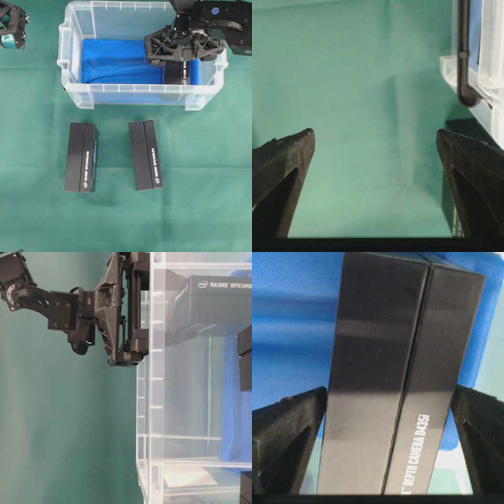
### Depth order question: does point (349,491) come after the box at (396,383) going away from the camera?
Yep

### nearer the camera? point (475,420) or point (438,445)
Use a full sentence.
The nearer to the camera, of point (475,420) and point (438,445), is point (475,420).

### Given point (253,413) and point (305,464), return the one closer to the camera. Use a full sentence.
Depth-wise, of point (253,413) and point (305,464), the nearer is point (253,413).

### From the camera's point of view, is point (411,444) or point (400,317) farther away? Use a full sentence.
Between point (400,317) and point (411,444), the one lying at greater depth is point (411,444).

